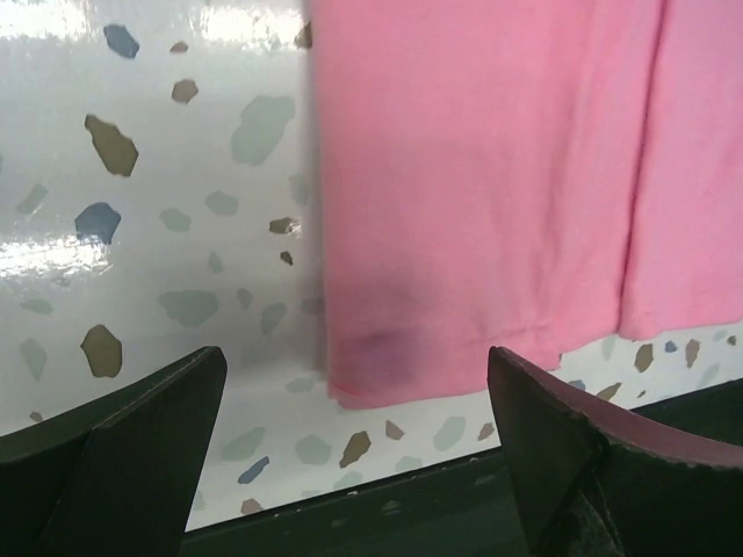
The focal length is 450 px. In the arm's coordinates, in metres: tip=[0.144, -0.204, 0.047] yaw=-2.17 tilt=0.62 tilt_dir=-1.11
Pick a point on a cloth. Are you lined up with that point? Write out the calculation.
Cloth: at (485, 142)
Where the gripper would land if lowered straight down: (328, 317)
Error right in the image ≈ 0.068 m
Error up in the image ≈ 0.067 m
Image right, in the arm's axes = (cos(yaw), sin(yaw)) = (cos(-2.17), sin(-2.17)) = (-0.564, -0.826)
Image up, in the arm's axes = (-sin(yaw), cos(yaw)) = (0.826, -0.564)
Move = error right · image right + error up · image up = 0.068 · (-0.564, -0.826) + 0.067 · (0.826, -0.564) = (0.017, -0.094) m
Target = tip + move = (0.144, -0.204) + (0.017, -0.094) = (0.161, -0.298) m
Length of the move = √(0.017² + (-0.094)²) = 0.096 m
Lined up (within 0.02 m)? 0.096 ≥ 0.02, so no
